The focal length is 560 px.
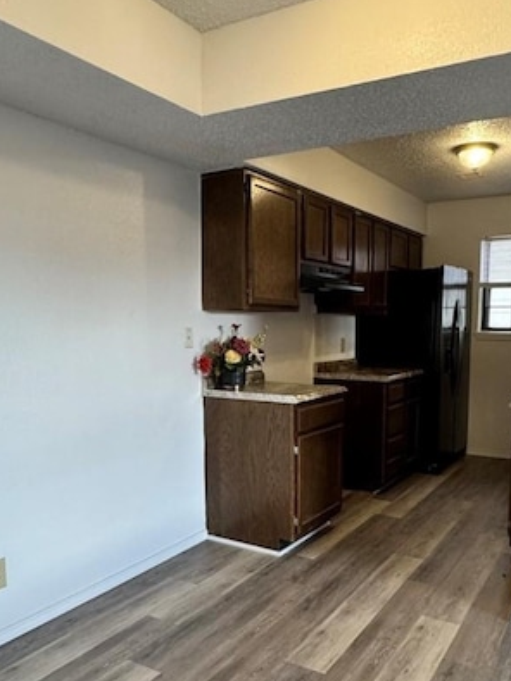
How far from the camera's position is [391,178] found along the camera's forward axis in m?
4.81

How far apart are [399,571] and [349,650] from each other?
813mm

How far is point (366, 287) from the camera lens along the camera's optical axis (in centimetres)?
469

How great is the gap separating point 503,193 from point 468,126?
1921 millimetres

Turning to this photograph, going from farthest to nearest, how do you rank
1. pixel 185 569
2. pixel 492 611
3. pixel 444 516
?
pixel 444 516 → pixel 185 569 → pixel 492 611

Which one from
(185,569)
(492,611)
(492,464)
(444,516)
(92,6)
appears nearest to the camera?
(92,6)

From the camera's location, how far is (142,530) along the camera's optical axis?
3.04 m

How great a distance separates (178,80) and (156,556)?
2.39 m

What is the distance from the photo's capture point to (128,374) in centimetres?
299

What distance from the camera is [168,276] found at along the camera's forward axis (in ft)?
10.5

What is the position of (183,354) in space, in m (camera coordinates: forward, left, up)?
(3.33, 0.40, -0.11)

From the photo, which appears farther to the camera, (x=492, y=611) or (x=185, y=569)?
(x=185, y=569)

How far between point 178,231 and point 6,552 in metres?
1.86

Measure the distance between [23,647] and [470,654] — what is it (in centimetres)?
186

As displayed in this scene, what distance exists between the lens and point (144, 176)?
10.1ft

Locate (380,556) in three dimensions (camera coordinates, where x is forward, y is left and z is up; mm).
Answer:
(3071, -733, -1265)

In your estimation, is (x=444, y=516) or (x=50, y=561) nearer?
(x=50, y=561)

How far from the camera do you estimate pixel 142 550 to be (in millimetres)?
3036

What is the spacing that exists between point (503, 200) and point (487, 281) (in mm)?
760

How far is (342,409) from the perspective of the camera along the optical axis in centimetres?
363

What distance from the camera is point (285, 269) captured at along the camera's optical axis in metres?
3.56

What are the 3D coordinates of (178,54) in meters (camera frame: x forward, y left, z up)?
(2.38, 0.29, 1.11)

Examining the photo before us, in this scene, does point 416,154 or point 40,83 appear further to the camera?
point 416,154
